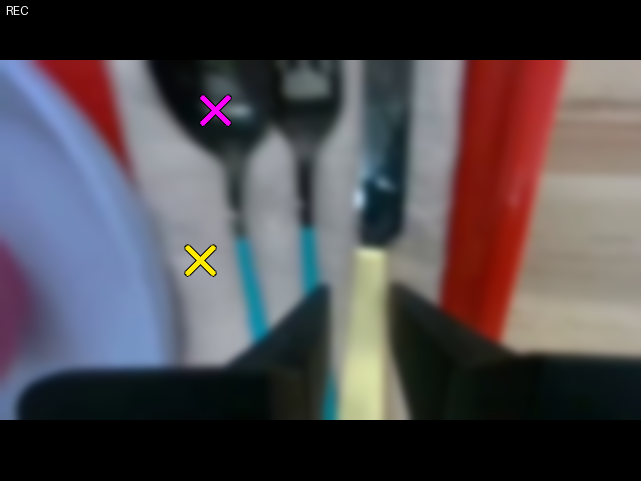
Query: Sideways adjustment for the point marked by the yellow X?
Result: Roughly 6.2 cm left.
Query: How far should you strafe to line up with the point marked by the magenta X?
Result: I'd say 5.0 cm left.
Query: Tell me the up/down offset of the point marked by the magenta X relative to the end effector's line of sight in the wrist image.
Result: 5.9 cm up in the tool frame.
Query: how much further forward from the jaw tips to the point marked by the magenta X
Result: Something like 3.0 cm.
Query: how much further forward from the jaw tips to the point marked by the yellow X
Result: Roughly 2.9 cm ahead of the tips.
